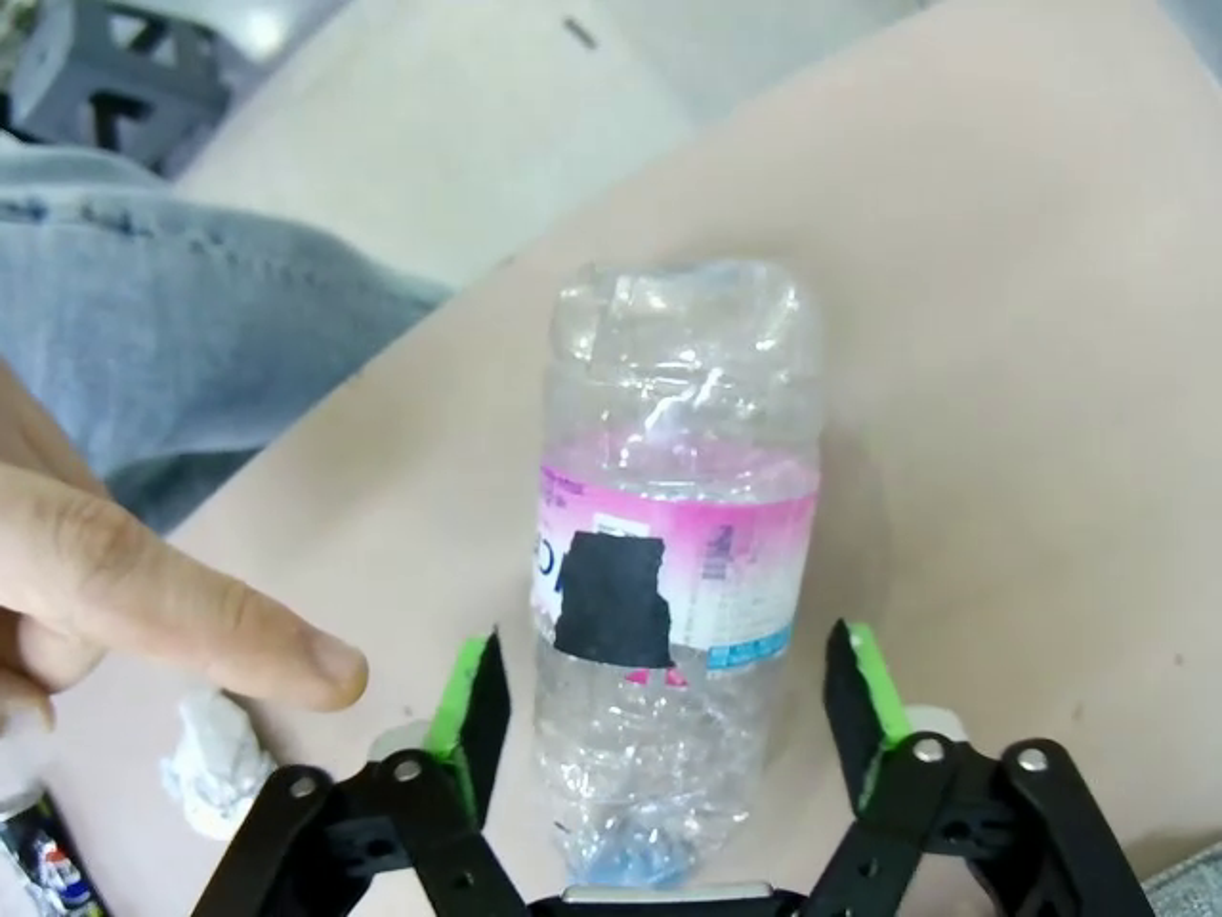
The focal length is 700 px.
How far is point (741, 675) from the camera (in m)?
0.128
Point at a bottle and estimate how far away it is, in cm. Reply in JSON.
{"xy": [680, 447], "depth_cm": 11.5}
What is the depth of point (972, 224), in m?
0.146
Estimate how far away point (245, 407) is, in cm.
43.3
